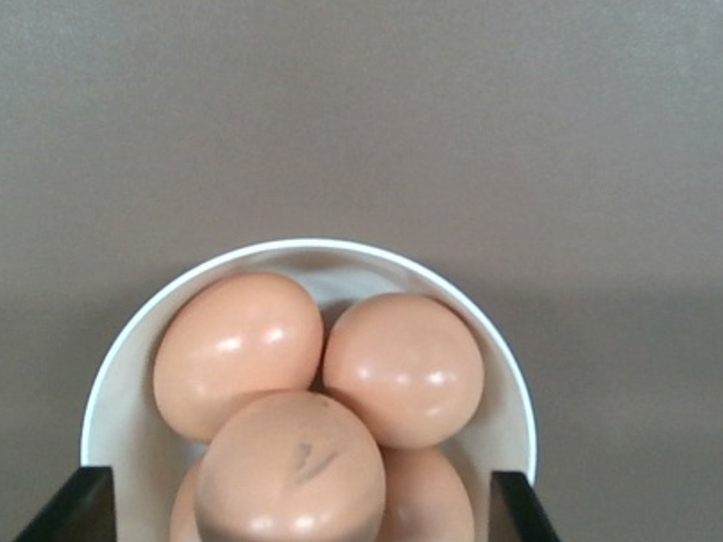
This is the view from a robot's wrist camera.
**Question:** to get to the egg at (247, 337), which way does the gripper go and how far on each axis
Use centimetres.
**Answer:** Left: 1.6 cm; up: 3.2 cm; forward: 2.0 cm

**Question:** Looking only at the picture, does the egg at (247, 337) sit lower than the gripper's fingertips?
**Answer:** No

